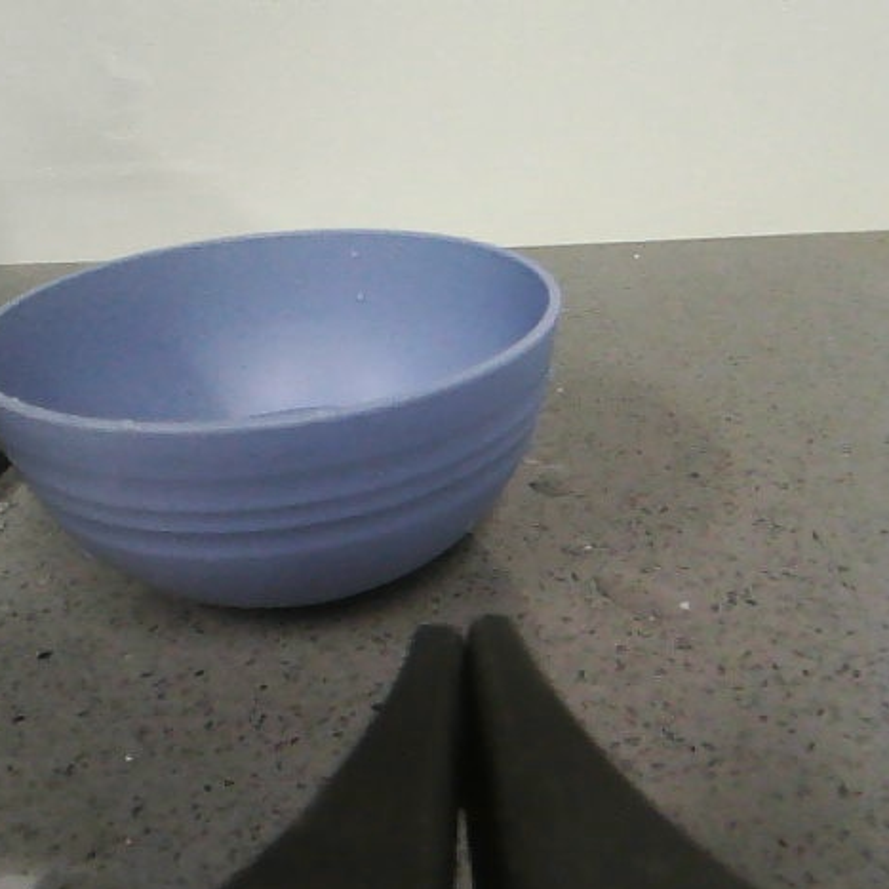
**fingers to the light blue bowl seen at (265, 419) how far
Give it in centimeters. Digits only.**
8.4

